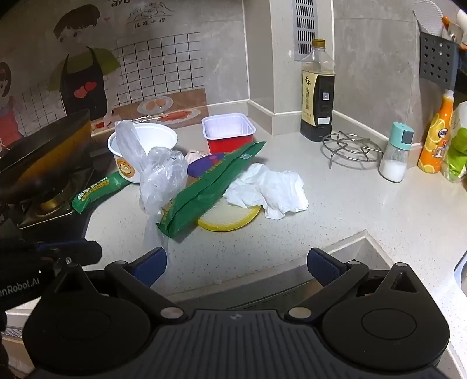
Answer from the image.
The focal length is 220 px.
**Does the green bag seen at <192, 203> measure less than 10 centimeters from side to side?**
Yes

